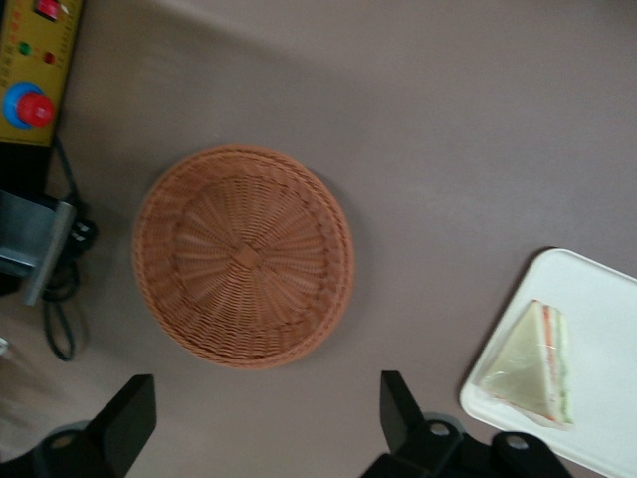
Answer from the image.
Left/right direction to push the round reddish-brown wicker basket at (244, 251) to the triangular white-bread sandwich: right.
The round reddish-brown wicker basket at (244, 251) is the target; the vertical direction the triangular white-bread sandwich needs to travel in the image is up.
